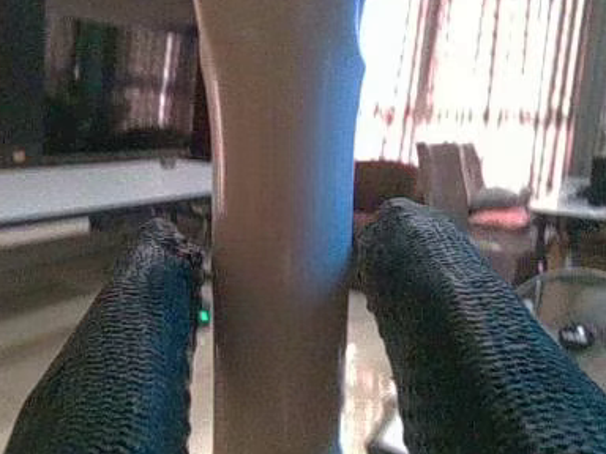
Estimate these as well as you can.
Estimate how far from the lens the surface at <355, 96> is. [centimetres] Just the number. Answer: 9.3
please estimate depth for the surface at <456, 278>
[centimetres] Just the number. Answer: 7.7
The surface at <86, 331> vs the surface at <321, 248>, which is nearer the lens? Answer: surface at <86, 331>
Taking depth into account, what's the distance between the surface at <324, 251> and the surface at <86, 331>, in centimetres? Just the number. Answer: 3.7
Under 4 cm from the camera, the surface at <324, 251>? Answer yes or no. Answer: No.
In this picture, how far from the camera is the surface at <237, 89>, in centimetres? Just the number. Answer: 8.9
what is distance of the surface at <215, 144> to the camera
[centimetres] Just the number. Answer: 9.9
